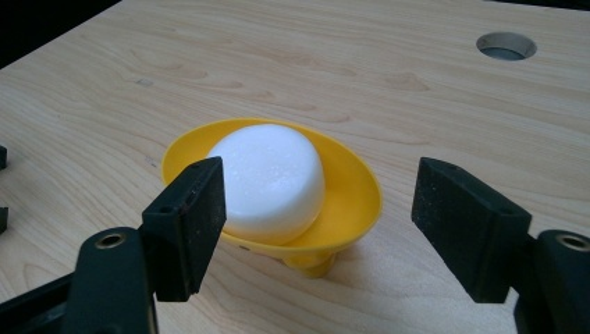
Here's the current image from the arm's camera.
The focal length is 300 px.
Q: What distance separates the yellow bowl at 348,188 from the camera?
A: around 16.4 centimeters
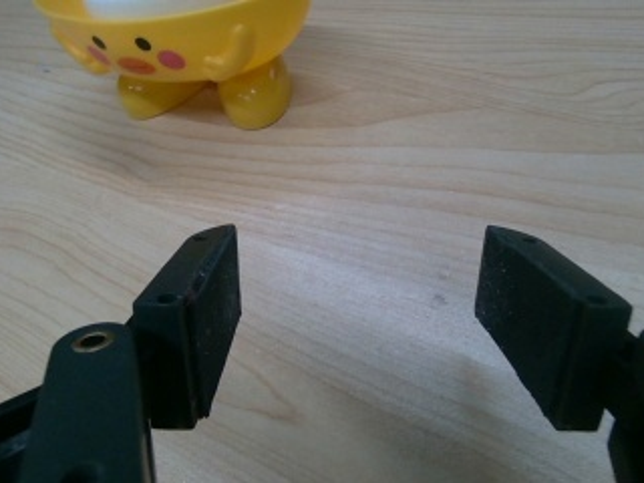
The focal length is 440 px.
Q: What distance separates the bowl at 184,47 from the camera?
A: around 15.4 centimeters
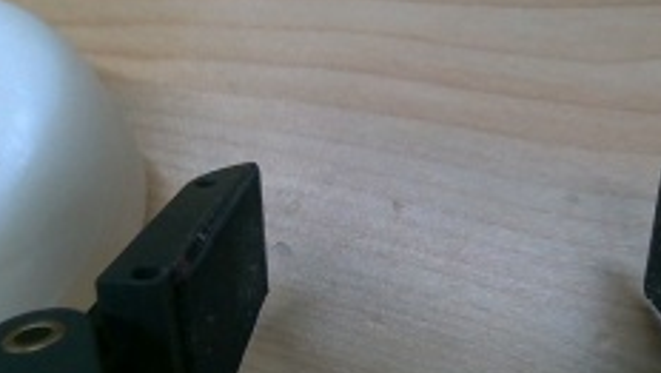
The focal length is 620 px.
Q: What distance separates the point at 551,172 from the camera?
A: around 11.8 centimeters
